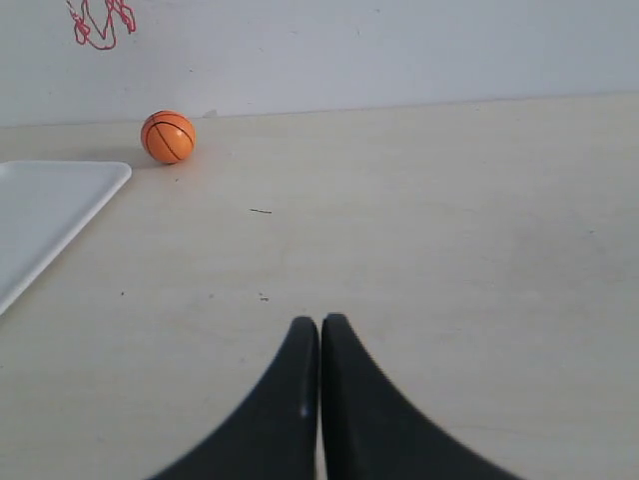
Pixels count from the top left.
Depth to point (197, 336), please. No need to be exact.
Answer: ~36 cm
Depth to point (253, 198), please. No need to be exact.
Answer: ~50 cm
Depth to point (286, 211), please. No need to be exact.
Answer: ~48 cm
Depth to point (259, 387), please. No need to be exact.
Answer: ~8 cm
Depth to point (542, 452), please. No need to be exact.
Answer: ~27 cm
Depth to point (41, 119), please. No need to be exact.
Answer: ~72 cm
